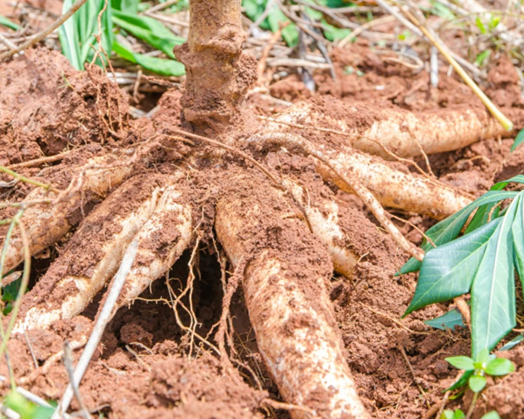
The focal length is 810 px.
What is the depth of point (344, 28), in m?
1.12
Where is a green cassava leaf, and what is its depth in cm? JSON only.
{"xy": [494, 287], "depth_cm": 60.4}
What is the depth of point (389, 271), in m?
0.70
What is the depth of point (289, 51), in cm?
103.7
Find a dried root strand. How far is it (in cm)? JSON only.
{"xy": [348, 181], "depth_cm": 67.1}
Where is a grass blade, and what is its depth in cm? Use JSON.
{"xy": [150, 61], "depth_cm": 92.1}
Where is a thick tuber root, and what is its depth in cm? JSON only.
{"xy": [110, 247], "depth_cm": 66.9}
